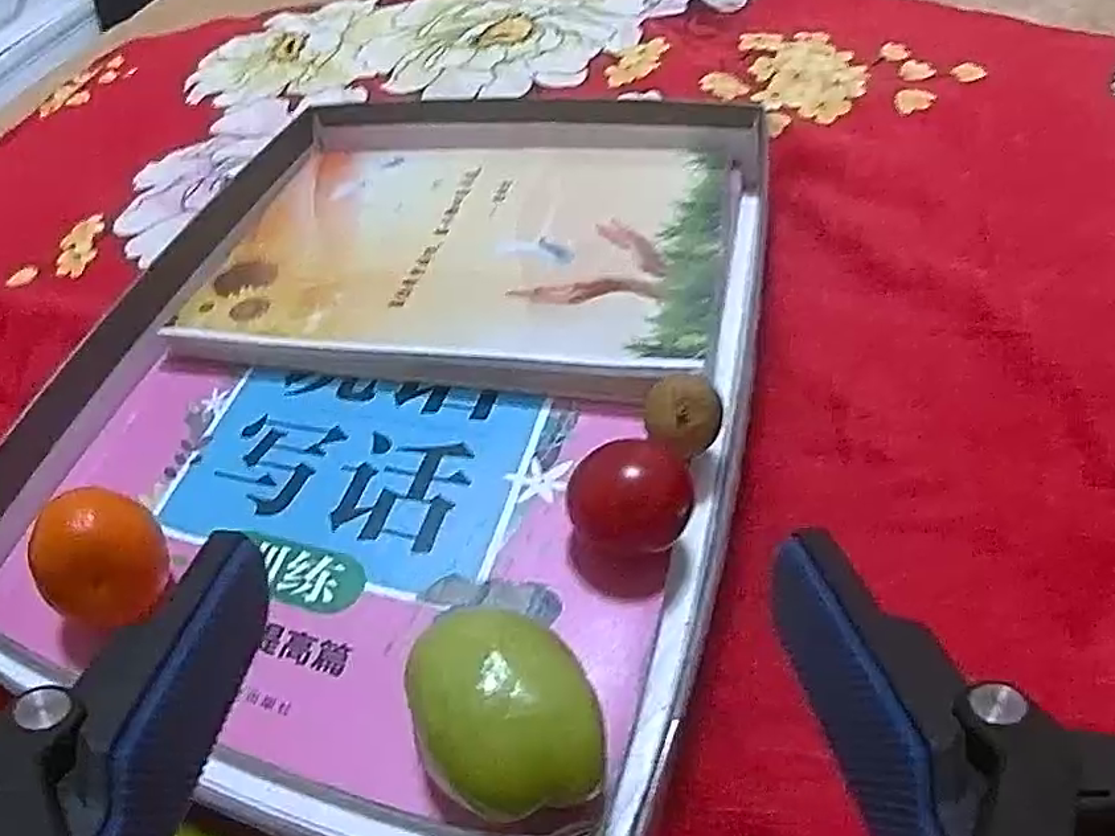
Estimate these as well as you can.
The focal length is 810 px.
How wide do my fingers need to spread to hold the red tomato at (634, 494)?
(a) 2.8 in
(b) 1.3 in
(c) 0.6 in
b
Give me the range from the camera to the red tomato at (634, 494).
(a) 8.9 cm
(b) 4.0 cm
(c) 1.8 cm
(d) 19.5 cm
d
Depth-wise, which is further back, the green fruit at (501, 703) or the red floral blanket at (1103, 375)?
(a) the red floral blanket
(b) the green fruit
a
